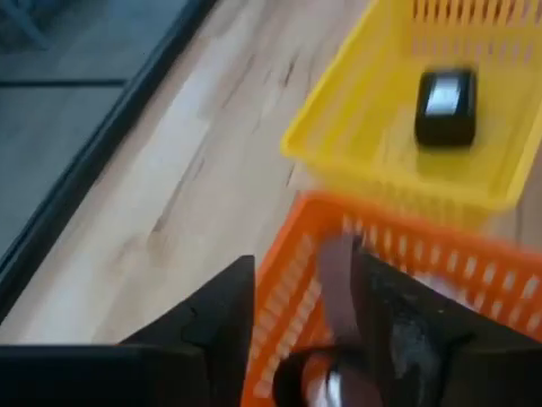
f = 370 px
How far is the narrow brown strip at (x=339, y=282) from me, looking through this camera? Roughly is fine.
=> 16 centimeters
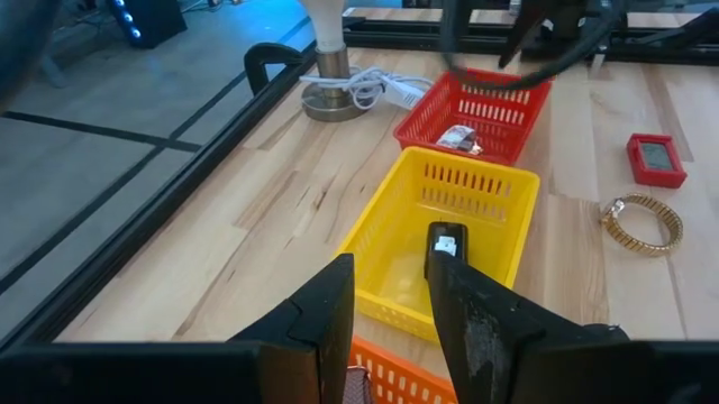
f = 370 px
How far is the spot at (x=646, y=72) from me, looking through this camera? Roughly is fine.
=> 47 centimeters
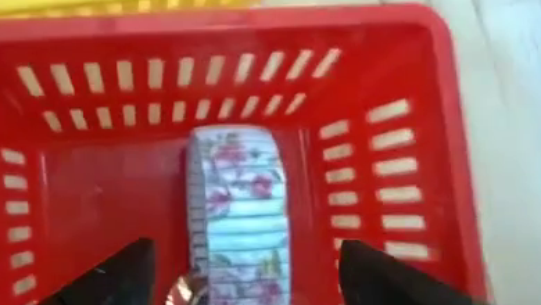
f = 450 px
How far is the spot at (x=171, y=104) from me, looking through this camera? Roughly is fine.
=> 12 centimeters
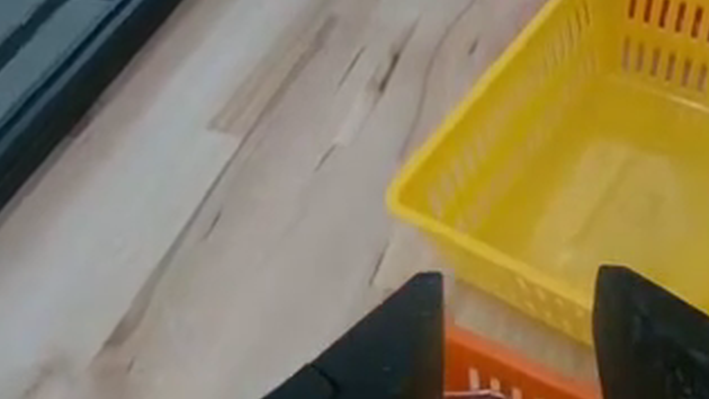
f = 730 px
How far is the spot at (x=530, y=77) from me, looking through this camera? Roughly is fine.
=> 28 centimeters
